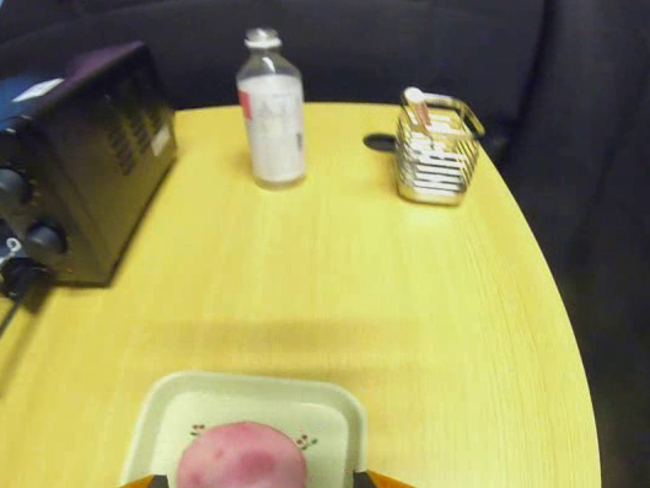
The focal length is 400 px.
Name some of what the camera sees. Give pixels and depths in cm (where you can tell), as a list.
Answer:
- small wire basket (436, 150)
- round wooden tabletop (243, 291): 33.3 cm
- pink round food (243, 475): 20.8 cm
- clear bottle (273, 113)
- pale square plate (316, 414): 25.0 cm
- toaster oven (33, 169): 22.5 cm

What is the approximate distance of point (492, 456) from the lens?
225 mm

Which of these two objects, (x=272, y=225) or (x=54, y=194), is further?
(x=272, y=225)

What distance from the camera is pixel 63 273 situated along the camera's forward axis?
31.0 cm

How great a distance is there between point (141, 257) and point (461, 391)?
1.049ft

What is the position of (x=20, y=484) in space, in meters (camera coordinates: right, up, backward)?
(-0.227, -0.200, -0.183)

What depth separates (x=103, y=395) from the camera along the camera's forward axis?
0.832 ft

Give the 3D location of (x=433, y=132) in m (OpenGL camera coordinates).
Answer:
(0.108, 0.129, -0.376)

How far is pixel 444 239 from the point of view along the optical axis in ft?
1.260

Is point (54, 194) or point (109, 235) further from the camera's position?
point (109, 235)

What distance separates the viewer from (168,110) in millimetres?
452

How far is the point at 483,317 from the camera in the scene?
31.4 centimetres

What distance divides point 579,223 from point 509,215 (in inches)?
18.64

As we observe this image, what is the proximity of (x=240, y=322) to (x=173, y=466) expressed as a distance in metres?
0.139

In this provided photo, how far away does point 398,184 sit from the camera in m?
0.428

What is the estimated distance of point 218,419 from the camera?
0.800 feet

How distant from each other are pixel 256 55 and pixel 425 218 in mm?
245

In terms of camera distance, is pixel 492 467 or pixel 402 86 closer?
pixel 492 467
